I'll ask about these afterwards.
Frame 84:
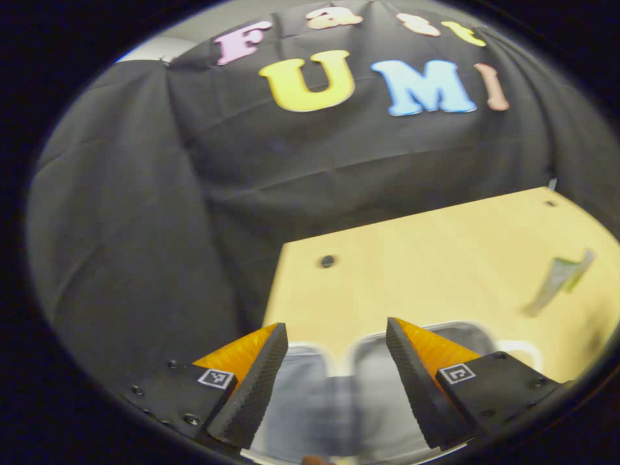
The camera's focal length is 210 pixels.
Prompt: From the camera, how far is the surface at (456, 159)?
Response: It's 63.4 cm away.

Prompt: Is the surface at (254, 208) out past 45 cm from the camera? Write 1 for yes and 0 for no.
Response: 1

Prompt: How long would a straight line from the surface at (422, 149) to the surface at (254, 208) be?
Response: It comes to 77.1 cm.

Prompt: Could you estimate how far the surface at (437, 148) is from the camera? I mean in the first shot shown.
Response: I'd say 63.9 cm.

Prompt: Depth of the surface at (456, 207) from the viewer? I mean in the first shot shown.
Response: Roughly 58.1 cm.

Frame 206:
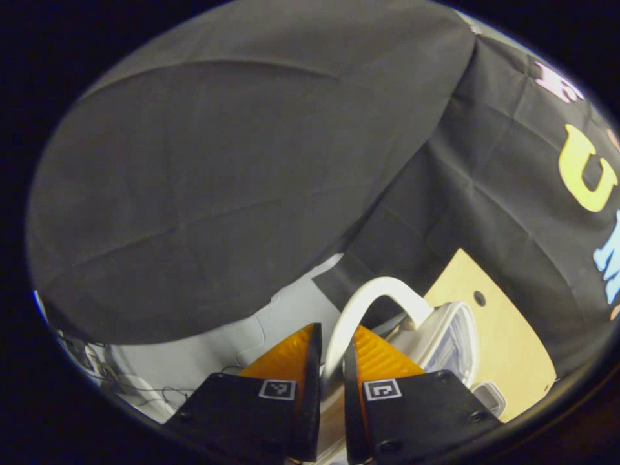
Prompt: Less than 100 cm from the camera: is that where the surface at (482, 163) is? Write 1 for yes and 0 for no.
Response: 1

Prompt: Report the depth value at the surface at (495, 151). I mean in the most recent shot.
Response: 49.6 cm or so.

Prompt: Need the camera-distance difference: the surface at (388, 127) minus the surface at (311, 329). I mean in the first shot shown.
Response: 23.8 cm.

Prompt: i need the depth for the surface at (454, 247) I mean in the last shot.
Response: Roughly 73.4 cm.

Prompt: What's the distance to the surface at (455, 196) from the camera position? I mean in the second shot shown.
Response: Looks like 69.4 cm.

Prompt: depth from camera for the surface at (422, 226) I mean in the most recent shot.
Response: Maybe 84.2 cm.

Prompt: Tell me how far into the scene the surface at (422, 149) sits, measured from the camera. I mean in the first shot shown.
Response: Depth: 66.3 cm.

